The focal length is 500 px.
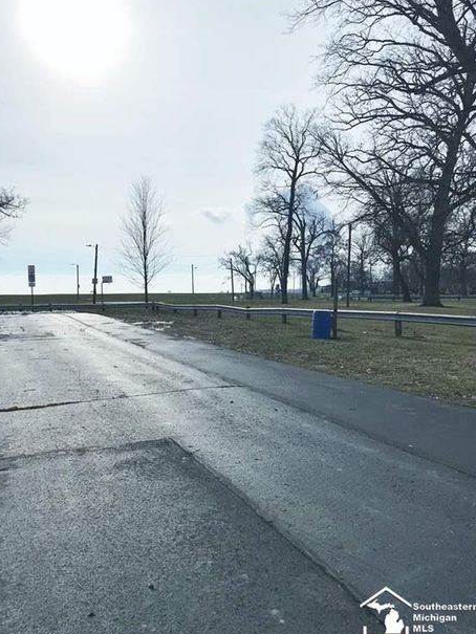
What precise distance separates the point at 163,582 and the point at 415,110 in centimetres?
1570

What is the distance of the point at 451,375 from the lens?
8.71m

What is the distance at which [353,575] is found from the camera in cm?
271

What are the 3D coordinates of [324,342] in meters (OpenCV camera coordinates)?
(2.49, 0.73, 14.28)

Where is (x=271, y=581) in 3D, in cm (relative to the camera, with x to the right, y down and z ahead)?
(18, 142, 267)

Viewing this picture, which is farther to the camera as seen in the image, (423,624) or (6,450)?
(6,450)

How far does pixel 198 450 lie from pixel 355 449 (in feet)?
5.07

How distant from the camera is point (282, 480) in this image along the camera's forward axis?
4.07 m

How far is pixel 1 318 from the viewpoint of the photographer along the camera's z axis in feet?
94.1

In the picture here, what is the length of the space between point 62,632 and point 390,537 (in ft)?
6.44

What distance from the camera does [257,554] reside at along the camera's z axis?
9.61 feet

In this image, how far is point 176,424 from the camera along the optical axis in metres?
5.76

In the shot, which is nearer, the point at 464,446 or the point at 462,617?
the point at 462,617

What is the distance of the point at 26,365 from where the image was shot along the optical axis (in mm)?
10466

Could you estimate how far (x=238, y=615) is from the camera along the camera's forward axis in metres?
2.39

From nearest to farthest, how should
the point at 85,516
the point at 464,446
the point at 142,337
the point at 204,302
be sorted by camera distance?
the point at 85,516, the point at 464,446, the point at 142,337, the point at 204,302

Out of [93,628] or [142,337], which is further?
[142,337]

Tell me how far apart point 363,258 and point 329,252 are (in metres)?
9.30

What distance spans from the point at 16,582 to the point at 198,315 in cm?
2644

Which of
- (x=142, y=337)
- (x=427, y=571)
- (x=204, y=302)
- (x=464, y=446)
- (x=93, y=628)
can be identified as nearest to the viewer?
(x=93, y=628)

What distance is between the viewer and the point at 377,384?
8181mm

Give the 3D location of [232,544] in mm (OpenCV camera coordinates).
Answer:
(-35, 1394, 3050)

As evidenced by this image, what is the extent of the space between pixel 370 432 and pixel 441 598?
2949 mm
